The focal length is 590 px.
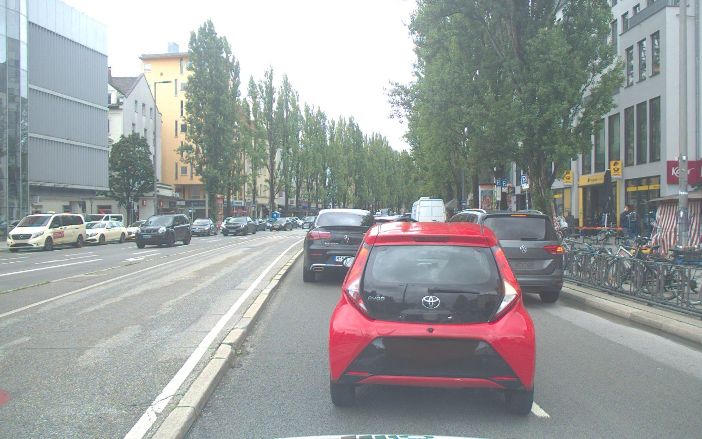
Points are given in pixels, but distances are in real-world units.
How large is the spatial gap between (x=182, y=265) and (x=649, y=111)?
96.8 feet

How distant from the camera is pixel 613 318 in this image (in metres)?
9.11

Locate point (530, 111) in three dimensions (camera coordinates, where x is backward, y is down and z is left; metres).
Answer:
(-27.68, -4.68, -8.15)

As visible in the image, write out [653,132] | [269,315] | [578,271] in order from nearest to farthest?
[269,315] → [578,271] → [653,132]

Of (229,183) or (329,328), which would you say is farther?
(229,183)

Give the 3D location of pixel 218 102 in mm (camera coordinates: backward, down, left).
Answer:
(-75982, -13889, 17826)

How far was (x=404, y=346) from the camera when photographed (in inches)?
172

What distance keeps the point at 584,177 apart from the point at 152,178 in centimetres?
4883

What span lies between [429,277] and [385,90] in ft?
90.5

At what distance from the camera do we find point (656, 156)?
122 feet

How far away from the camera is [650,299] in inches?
415

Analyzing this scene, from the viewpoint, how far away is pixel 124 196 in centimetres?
7409

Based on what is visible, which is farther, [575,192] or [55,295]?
[575,192]

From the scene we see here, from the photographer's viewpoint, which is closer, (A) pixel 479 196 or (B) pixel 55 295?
(B) pixel 55 295

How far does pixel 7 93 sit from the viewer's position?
4104 centimetres

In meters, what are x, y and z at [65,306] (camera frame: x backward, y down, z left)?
(-9.37, 1.36, 4.62)

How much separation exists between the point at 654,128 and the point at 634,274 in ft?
89.3

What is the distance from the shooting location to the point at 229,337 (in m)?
6.82

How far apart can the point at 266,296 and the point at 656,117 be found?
114 feet

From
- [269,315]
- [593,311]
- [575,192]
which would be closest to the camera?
[269,315]

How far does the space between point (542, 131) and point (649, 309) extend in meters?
19.5

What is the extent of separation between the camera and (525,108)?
2939 centimetres

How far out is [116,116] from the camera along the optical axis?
74193 mm
